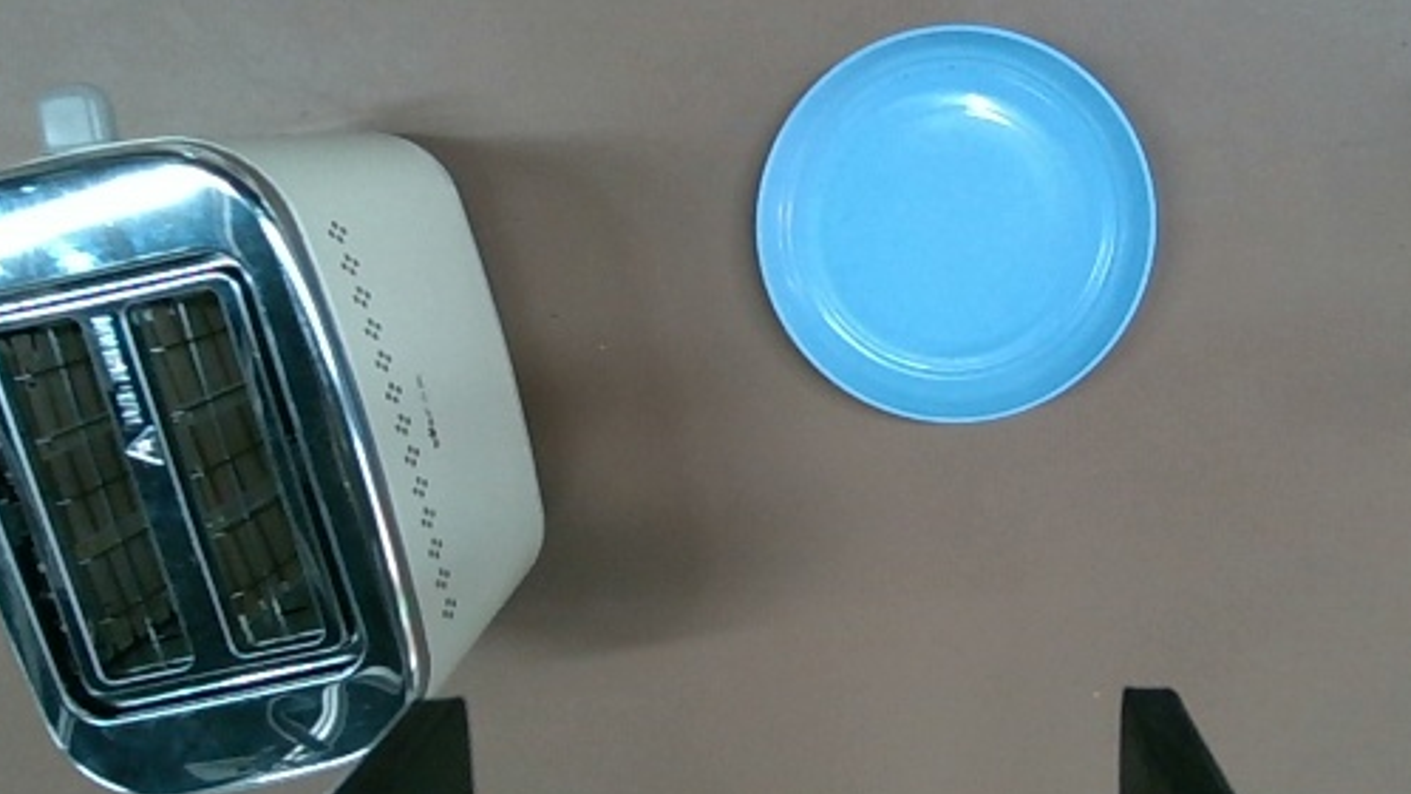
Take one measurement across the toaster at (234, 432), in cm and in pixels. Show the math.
Physical size: about 24.5 cm
Opposite edges: (168, 140), (311, 770)
Size in the image = sqrt((311 - 168)^2 + (770 - 140)^2) = 646 px
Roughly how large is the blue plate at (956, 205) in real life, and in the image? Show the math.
Physical size: about 19.8 cm
Opposite edges: (757, 224), (1154, 224)
Size in the image = 1154 - 757 = 397 px
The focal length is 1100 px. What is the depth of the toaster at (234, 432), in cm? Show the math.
Depth = focal length * physical size / size in the image = 1100 * 24.5 / 646 = 41.7 cm
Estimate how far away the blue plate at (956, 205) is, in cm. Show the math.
Depth = focal length * physical size / size in the image = 1100 * 19.8 / 397 = 54.9 cm
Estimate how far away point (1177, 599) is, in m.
0.603
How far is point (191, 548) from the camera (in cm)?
40.8
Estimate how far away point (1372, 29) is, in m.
0.553
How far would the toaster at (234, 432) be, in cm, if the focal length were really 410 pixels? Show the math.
Depth = focal length * physical size / size in the image = 410 * 24.5 / 646 = 15.5 cm
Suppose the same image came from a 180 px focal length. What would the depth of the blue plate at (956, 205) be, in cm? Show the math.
Depth = focal length * physical size / size in the image = 180 * 19.8 / 397 = 9.0 cm
